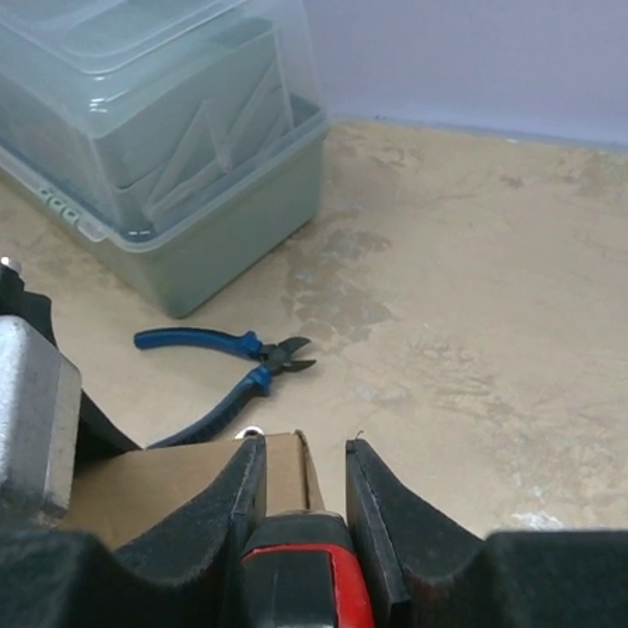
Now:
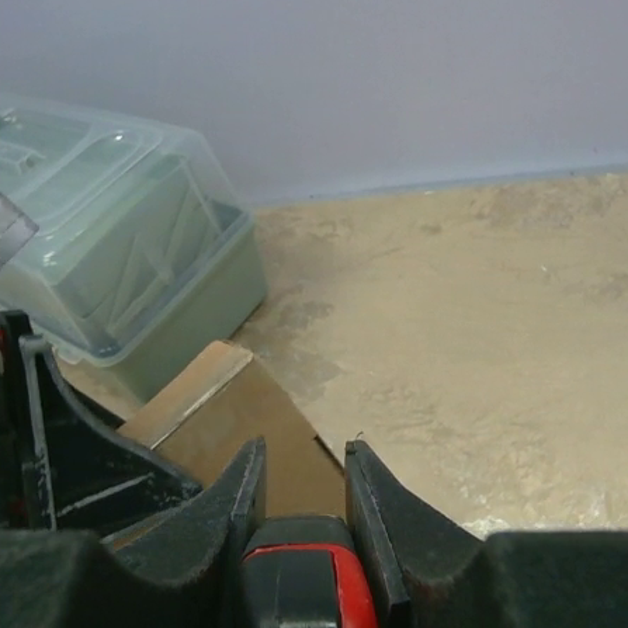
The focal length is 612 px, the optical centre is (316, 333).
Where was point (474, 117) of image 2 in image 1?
[587, 66]
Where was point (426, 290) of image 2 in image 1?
[498, 247]
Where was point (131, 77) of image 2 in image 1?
out of view
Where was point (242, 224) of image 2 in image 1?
[316, 123]
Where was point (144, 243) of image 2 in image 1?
[208, 116]
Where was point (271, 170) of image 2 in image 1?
[341, 77]
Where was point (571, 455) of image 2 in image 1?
out of view
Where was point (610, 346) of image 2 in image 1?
out of view
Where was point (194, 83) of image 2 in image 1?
out of view
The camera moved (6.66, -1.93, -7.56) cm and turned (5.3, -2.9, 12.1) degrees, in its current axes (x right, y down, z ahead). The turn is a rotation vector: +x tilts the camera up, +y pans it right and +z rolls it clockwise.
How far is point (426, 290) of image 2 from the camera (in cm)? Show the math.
Same point in image 1: (498, 247)
Lens distortion: small
Corrected for the turn = (498, 247) rotated by (-5.3, 2.9, -12.1) degrees = (513, 263)
Disparity in x = 513 − 426 = 87 px
Pixels from centre = 513 − 316 = 197 px
Depth = (focal length × move right − pixels from centre × move ahead) ÷ disparity = (612 × 6.66 − 197 × (-7.56)) ÷ 87 = (4075.92 − (-1489.32)) ÷ 87 = 5565.24 ÷ 87 = 64.0 cm
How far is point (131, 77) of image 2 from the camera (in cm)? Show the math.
Same point in image 1: out of view, so can't triangulate
Estimated depth ≈ 72.4 cm
